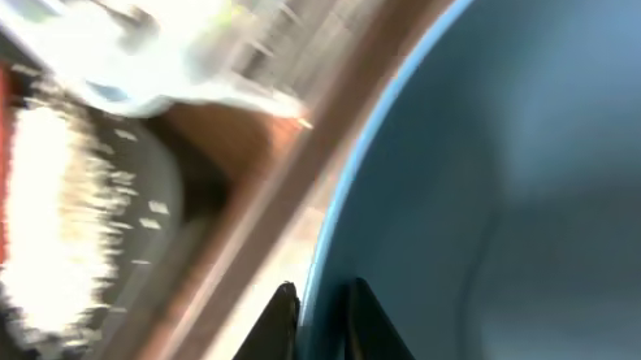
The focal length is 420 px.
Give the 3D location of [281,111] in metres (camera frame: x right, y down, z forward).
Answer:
(-0.016, -0.029, 0.174)

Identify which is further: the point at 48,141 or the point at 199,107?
the point at 48,141

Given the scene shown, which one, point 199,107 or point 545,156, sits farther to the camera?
point 199,107

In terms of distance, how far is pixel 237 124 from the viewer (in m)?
0.199

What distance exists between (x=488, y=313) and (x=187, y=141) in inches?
6.07

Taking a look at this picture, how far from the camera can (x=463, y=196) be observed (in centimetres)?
11.4

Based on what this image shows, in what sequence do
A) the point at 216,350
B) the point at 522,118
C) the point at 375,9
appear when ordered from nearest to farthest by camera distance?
1. the point at 522,118
2. the point at 375,9
3. the point at 216,350

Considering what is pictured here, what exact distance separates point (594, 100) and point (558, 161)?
0.019m

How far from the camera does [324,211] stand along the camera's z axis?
0.179 metres

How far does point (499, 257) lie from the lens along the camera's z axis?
12.0cm

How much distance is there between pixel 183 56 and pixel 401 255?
0.233ft

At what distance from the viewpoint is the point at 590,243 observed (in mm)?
121

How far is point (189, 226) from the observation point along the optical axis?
8.07 inches

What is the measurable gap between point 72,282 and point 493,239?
226 millimetres

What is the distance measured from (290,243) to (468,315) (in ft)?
0.281

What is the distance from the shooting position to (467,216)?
0.380 ft

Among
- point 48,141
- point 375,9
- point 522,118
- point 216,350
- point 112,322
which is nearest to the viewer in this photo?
point 522,118

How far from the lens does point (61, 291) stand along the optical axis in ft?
0.786

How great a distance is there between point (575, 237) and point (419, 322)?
52 millimetres

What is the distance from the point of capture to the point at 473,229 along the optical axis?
0.385 ft

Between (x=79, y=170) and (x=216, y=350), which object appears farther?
(x=79, y=170)

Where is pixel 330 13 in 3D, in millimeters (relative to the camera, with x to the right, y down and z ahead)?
(4, -58, 146)

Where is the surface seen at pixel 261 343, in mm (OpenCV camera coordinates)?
(-10, 27, 70)
